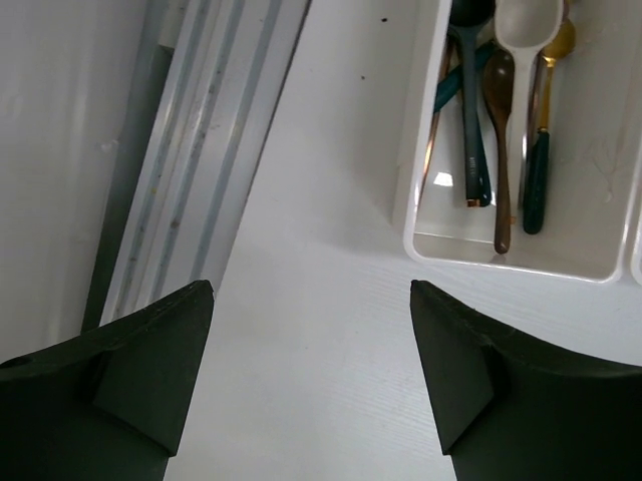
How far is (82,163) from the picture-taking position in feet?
1.139

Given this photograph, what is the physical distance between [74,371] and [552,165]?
0.328 metres

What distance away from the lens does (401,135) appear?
32.5cm

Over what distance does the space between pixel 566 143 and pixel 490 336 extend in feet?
0.842

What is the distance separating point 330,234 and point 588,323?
24.1 cm

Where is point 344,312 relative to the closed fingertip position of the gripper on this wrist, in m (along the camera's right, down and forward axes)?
(0.024, 0.041, 0.192)

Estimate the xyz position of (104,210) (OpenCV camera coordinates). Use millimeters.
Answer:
(-216, -35, 385)

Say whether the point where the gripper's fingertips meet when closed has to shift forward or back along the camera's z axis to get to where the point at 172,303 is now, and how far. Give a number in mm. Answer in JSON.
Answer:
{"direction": "back", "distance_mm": 31}

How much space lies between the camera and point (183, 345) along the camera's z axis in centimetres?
12.0

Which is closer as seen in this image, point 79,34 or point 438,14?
point 438,14

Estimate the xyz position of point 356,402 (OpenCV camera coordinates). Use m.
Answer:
(0.029, 0.139, 0.349)

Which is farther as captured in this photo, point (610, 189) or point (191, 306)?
point (610, 189)

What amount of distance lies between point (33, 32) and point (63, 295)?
0.714ft

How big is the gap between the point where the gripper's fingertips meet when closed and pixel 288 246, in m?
0.189

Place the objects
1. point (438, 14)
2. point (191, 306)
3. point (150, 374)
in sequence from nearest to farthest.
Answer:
1. point (150, 374)
2. point (191, 306)
3. point (438, 14)

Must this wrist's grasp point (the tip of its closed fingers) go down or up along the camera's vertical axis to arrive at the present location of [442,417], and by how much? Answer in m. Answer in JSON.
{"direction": "down", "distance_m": 0.032}

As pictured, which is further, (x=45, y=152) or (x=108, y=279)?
(x=108, y=279)

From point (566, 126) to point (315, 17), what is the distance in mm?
213

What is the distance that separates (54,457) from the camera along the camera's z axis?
68mm

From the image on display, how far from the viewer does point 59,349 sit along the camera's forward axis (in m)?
0.084

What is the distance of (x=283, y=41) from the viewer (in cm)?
33.4

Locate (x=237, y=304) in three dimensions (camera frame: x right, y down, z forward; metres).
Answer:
(-0.075, 0.050, 0.341)

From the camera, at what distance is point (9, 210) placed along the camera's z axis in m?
0.270

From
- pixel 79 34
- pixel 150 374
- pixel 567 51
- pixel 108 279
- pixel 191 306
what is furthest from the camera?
pixel 108 279

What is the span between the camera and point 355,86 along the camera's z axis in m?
0.323

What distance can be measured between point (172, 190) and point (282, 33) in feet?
0.553

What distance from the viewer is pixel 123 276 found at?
1.229 ft
